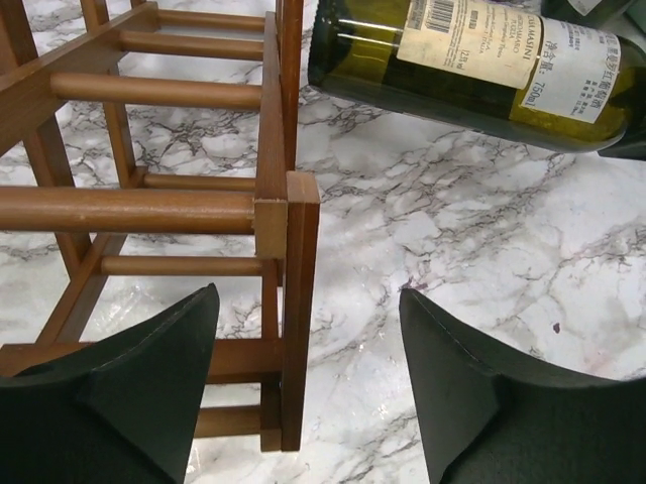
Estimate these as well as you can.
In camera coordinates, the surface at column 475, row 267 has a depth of thirty-seven centimetres.
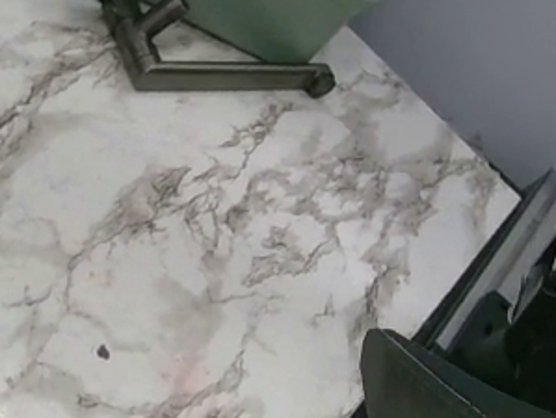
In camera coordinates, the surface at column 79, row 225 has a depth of forty-seven centimetres.
